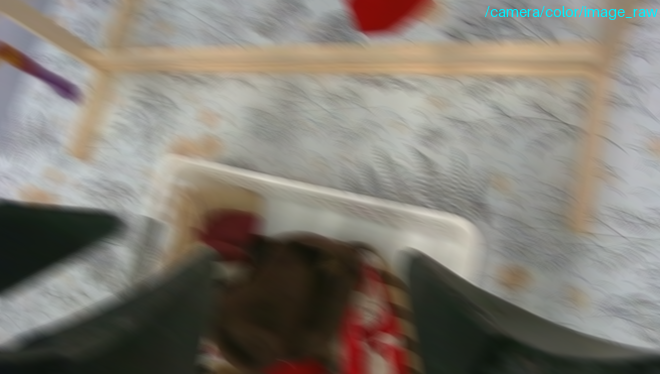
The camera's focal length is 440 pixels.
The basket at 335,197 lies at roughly 341 mm from the camera.
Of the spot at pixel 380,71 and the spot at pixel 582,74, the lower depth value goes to the spot at pixel 582,74.
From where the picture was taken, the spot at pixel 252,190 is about 444 mm away.
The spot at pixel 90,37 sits 658 mm from the camera.
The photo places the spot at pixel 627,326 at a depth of 319 mm.
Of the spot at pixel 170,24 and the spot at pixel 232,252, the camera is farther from the spot at pixel 170,24.
